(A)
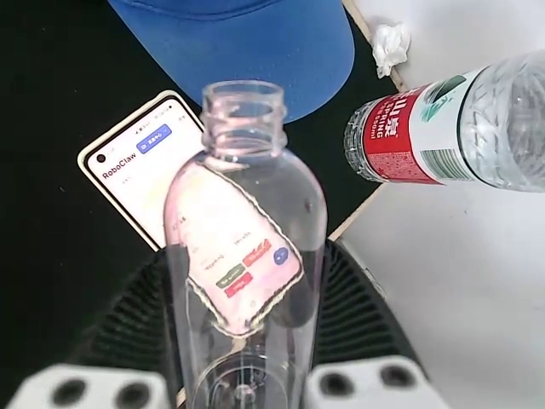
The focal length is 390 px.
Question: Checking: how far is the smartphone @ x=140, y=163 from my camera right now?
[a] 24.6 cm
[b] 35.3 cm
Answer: a

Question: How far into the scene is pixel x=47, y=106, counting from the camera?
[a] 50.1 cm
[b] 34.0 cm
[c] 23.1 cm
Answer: c

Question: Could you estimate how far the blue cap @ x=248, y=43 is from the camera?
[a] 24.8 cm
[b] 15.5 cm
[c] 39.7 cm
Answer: a

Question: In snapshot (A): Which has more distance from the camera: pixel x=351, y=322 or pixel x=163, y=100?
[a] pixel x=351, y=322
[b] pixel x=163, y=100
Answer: b

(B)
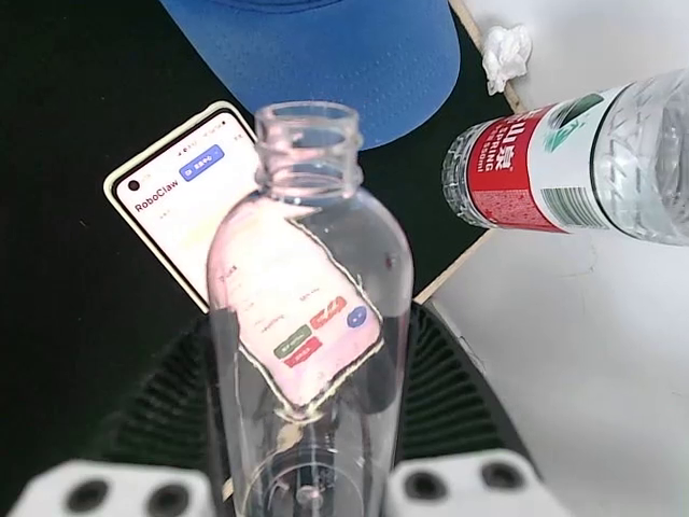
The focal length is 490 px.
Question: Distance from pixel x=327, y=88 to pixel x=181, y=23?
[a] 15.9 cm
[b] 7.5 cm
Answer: b

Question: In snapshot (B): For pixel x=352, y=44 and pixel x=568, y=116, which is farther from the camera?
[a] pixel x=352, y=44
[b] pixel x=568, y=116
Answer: a

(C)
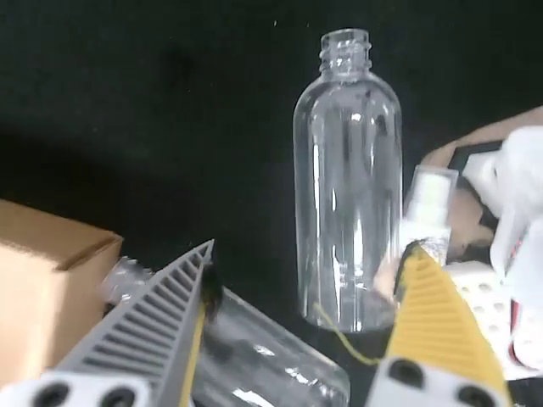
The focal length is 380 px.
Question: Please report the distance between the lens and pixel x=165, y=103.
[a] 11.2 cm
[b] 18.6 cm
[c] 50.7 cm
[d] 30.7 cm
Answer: b

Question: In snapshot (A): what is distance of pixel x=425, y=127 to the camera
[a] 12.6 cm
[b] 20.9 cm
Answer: b

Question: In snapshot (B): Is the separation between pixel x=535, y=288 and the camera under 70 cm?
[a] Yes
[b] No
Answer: a

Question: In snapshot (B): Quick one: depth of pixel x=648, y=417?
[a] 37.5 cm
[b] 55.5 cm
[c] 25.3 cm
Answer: a

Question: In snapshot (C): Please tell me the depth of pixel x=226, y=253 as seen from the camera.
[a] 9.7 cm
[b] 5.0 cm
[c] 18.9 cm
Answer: c

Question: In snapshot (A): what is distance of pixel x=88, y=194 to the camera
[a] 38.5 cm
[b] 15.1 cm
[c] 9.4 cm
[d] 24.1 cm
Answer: d

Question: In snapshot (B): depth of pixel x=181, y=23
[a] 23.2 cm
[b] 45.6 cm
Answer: a

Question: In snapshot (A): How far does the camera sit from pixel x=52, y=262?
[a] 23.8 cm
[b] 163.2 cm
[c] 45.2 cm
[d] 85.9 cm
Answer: a

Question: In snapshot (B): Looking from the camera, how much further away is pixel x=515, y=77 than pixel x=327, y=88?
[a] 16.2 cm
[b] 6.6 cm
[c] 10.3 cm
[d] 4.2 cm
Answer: d

